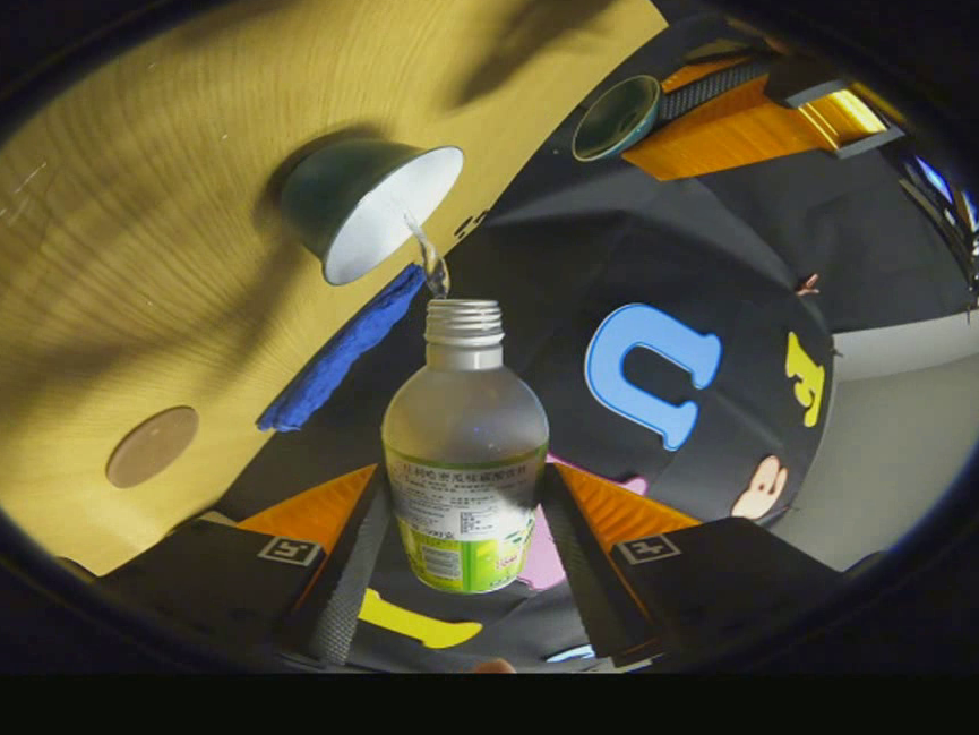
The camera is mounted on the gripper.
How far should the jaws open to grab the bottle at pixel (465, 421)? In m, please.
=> 0.056 meters
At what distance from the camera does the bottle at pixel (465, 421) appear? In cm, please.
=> 11.5 centimeters
